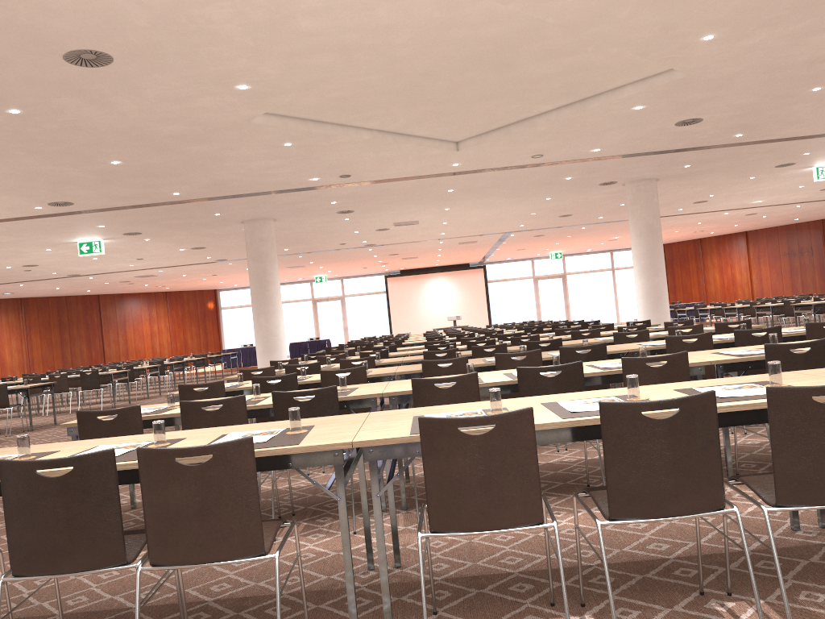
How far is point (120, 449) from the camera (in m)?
3.368
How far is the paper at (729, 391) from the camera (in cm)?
330.8
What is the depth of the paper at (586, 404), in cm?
331.7
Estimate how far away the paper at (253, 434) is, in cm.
336.2
